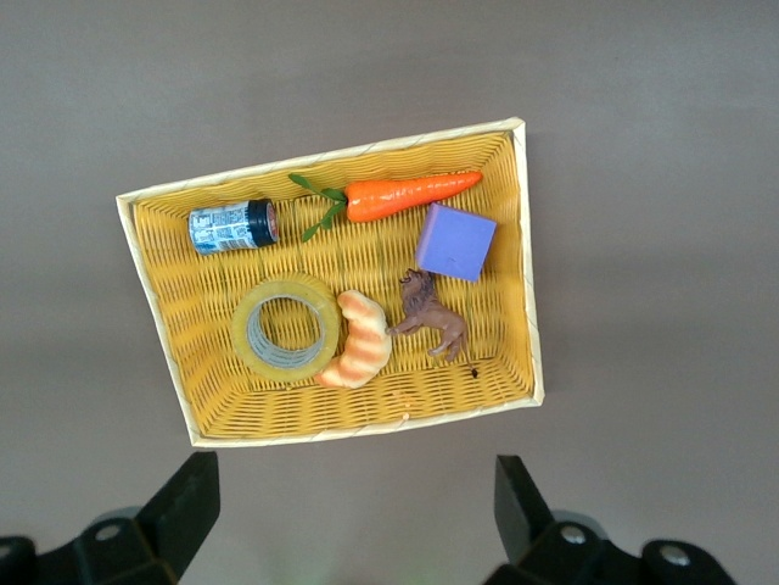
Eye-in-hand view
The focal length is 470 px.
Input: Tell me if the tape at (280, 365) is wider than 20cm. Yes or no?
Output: no
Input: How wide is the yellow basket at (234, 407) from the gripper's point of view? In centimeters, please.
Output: 38.3cm
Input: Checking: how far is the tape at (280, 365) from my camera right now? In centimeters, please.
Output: 50.6cm
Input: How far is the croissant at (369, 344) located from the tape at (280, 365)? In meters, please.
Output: 0.098m
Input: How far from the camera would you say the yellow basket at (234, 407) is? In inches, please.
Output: 21.8in
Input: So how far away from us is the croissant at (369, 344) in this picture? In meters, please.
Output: 0.508m
